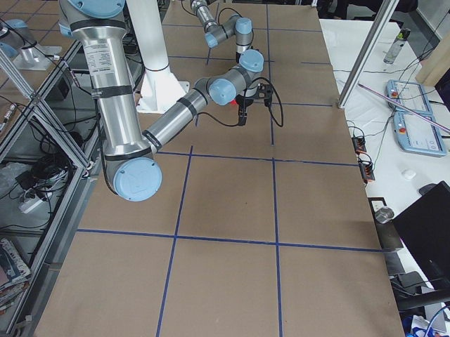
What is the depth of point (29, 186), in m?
1.959
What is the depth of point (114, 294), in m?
0.910
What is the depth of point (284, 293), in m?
0.909
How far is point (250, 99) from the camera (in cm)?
92.9
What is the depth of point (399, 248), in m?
1.073
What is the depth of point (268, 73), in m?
1.627
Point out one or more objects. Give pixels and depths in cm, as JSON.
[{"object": "grabber reacher stick", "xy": [445, 128], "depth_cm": 141.7}, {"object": "black laptop", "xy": [424, 226], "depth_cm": 85.5}, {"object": "metal cup", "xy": [384, 214], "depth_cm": 109.3}, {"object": "plastic bottle", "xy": [403, 36], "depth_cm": 170.7}, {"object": "aluminium frame post", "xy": [387, 12], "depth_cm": 101.6}, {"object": "stack of books", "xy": [15, 275], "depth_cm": 153.0}]
